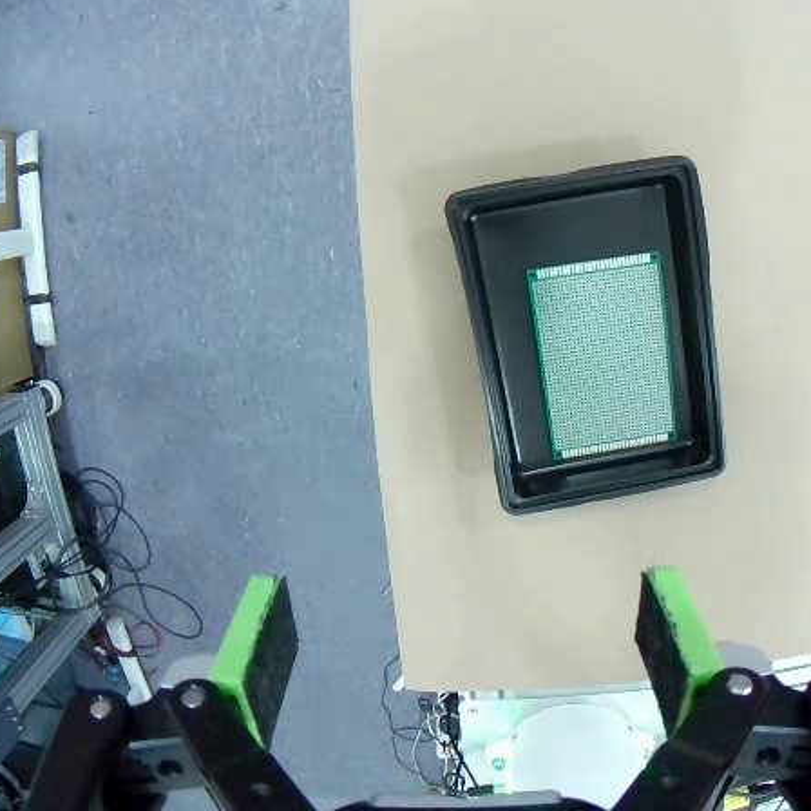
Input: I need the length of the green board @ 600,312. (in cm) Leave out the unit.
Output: 11.9
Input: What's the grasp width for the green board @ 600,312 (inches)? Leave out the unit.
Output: 3.1
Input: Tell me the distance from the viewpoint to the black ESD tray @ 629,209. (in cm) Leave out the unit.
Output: 35.8
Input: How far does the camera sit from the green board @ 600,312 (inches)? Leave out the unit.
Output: 14.9
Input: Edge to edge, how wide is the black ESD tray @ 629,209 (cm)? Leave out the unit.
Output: 13.3
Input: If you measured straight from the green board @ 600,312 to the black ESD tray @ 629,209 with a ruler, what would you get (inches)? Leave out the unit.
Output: 2.5
